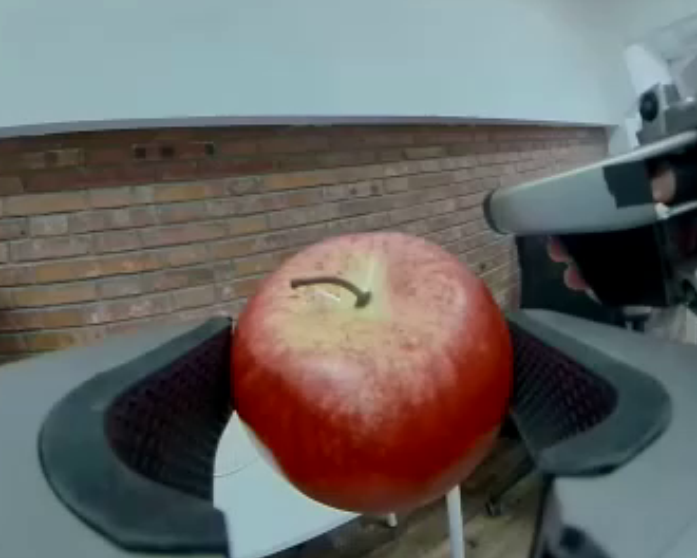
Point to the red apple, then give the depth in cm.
<368, 364>, 6.6 centimetres

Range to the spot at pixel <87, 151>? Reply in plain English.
The picture puts the spot at pixel <87, 151> at a depth of 65.5 centimetres.

